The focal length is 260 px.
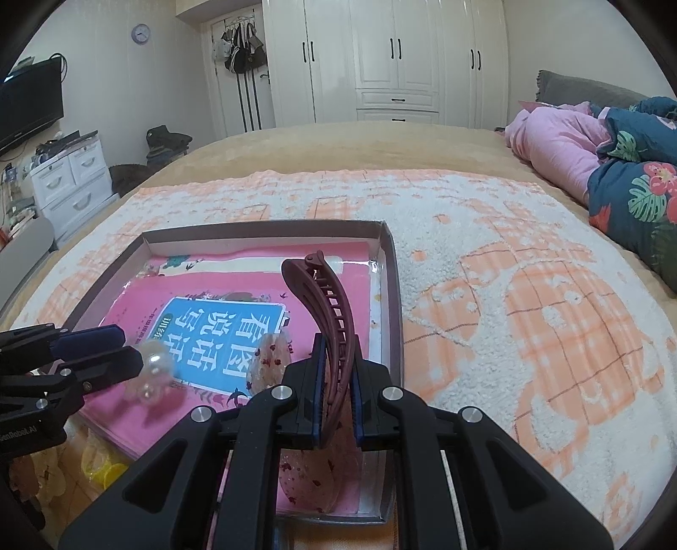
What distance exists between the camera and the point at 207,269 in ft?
0.84

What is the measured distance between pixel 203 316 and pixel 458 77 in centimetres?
279.3

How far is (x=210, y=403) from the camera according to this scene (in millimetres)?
144

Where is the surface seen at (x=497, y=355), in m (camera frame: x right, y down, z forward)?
(0.114, 0.054, 0.153)

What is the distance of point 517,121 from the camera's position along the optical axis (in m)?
0.72

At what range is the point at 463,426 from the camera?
0.06 m

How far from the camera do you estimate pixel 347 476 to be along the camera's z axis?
9.7 centimetres

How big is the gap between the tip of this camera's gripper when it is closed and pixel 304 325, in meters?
0.07

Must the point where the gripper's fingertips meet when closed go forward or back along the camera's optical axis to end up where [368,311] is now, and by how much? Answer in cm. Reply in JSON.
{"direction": "forward", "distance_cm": 7.2}

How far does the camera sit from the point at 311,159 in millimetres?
587

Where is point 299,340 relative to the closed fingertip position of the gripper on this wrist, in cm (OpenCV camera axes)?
(-2.7, 0.8, 5.3)

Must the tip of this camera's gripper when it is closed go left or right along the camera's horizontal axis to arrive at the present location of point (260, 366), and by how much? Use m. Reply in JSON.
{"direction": "left", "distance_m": 0.047}

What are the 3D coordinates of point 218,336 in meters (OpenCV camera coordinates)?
(-0.091, 0.045, 0.184)

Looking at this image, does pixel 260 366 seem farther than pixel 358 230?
No

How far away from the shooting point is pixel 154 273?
26.0 cm

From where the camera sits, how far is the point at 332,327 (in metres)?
0.11

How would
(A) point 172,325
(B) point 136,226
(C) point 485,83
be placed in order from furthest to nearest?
(C) point 485,83 > (B) point 136,226 > (A) point 172,325

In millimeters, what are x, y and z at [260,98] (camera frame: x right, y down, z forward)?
(-884, -2113, 2418)

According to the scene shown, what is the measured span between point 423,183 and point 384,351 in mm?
347

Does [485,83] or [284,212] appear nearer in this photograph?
[284,212]

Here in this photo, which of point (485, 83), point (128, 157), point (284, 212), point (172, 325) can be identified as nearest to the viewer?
point (172, 325)

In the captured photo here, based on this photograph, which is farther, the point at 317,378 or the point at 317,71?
the point at 317,71

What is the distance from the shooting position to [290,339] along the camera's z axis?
18.2cm

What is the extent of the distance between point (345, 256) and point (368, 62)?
249.8 centimetres

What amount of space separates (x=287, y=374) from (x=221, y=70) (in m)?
3.58

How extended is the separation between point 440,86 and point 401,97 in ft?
1.38

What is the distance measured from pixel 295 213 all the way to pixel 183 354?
0.22m
